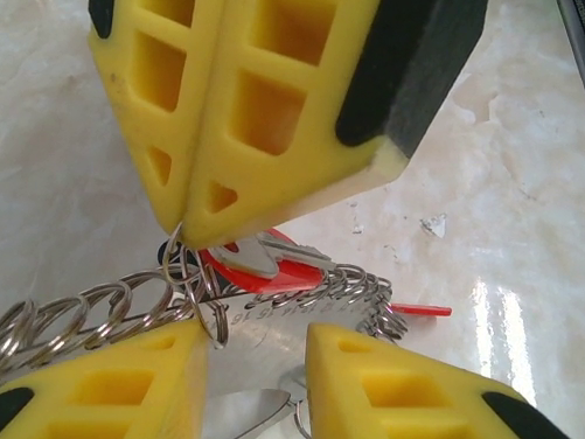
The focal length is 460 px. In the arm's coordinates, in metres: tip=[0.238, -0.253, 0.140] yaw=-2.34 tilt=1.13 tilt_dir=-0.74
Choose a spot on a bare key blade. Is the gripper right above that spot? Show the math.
Bare key blade: at (245, 417)
Where the gripper would land: (263, 393)
Error right in the picture: about -0.010 m
Error up in the picture: about 0.011 m, ignoring height (the point only appears below the landing spot because of the viewpoint)
Picture right, in the arm's axes = (cos(yaw), sin(yaw)) = (cos(-2.34), sin(-2.34)) = (-0.696, -0.718)
Picture up, in the arm's axes = (-sin(yaw), cos(yaw)) = (0.718, -0.696)
Move = error right * picture right + error up * picture up = -0.010 * (-0.696, -0.718) + 0.011 * (0.718, -0.696) = (0.015, 0.000) m
Goal = tip + move = (0.238, -0.253) + (0.015, 0.000) = (0.253, -0.253) m
Length of the move = sqrt(0.015^2 + 0.000^2) = 0.015 m
Lined up (within 0.02 m)? 0.015 < 0.02, so yes
